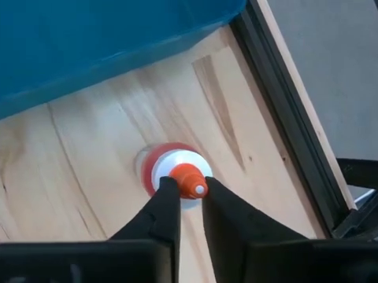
How far ahead, along the approach direction, is the black frame rail at (291, 134) from the gripper fingers in centimetres? Tell me briefly.
Answer: 12.1cm in the pointing direction.
Which direction and how far sideways to align the fingertips with the black frame rail at (291, 134) in centimetres? Tell me briefly.
Answer: Best guess: 10.2cm to the right.
